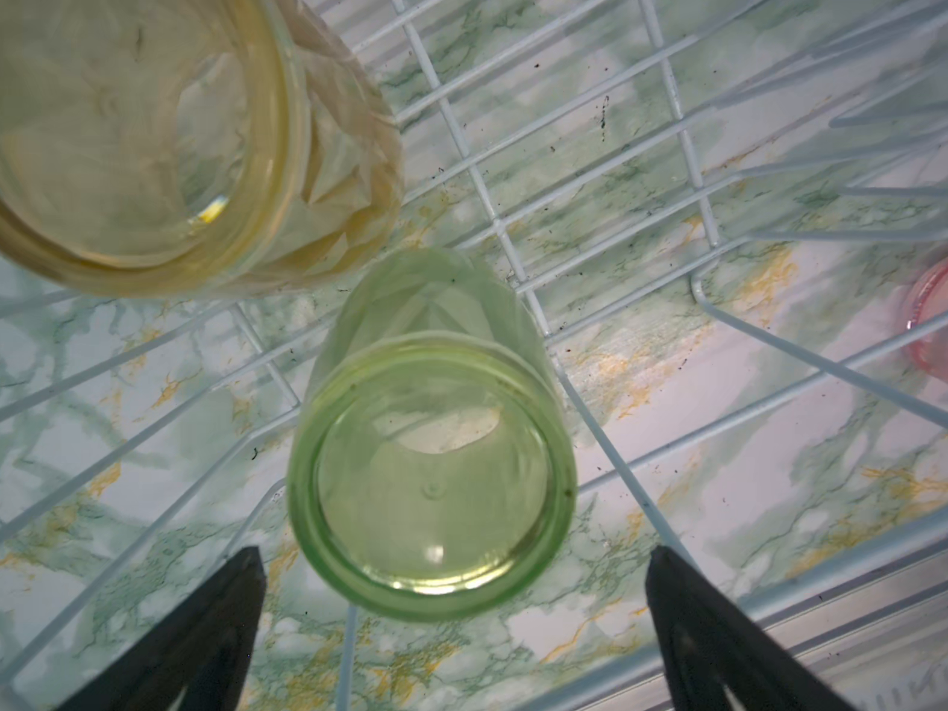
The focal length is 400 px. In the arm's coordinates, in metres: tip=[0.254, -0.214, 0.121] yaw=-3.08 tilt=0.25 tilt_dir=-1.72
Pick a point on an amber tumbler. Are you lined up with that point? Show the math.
Amber tumbler: at (99, 138)
Where the gripper would land: (449, 566)
Offset right in the picture ~ -0.060 m
Offset up in the picture ~ 0.086 m
Picture right, in the arm's axes = (cos(yaw), sin(yaw)) = (cos(-3.08), sin(-3.08)) = (-0.998, -0.062)
Picture up, in the arm's axes = (-sin(yaw), cos(yaw)) = (0.062, -0.998)
Move = offset right * picture right + offset up * picture up = -0.060 * (-0.998, -0.062) + 0.086 * (0.062, -0.998) = (0.065, -0.082) m
Goal = tip + move = (0.254, -0.214) + (0.065, -0.082) = (0.319, -0.296) m
Distance to move = sqrt(0.065**2 + (-0.082)**2) = 0.105 m
Lined up (within 0.02 m)? 0.105 >= 0.02, so no
